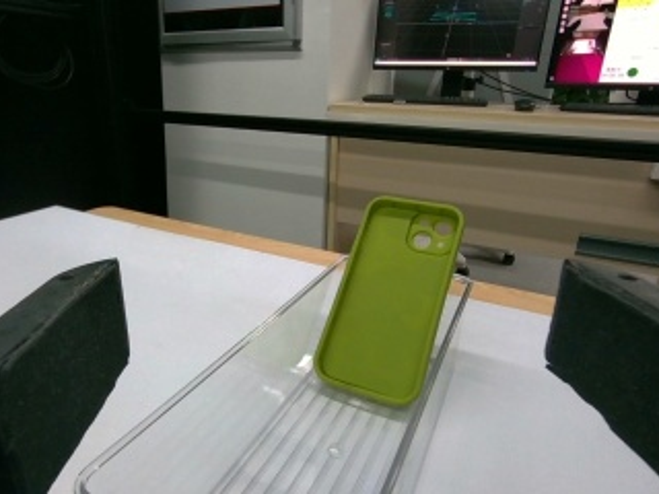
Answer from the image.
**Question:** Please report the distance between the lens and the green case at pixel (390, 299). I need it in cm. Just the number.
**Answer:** 32.4

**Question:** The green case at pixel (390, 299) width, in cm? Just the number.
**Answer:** 7.6

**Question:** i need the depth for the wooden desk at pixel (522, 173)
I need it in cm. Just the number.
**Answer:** 131.4

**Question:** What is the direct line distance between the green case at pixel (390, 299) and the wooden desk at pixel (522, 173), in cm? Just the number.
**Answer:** 118.4

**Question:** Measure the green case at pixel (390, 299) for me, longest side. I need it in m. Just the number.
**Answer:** 0.153

